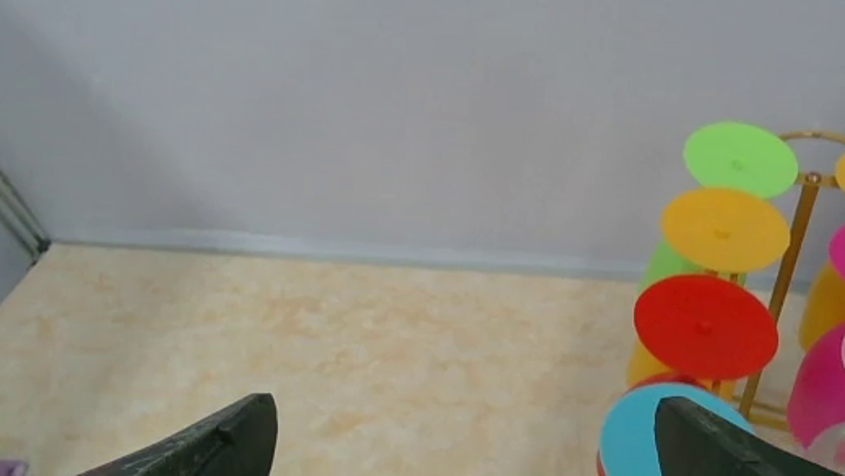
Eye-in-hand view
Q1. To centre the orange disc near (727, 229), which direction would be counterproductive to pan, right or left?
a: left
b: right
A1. a: left

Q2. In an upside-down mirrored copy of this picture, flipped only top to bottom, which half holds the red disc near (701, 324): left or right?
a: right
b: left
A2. a: right

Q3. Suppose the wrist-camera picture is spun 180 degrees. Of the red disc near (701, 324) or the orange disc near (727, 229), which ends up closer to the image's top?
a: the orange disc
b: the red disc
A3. b: the red disc

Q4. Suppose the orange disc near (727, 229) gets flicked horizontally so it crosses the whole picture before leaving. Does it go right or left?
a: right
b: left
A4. b: left

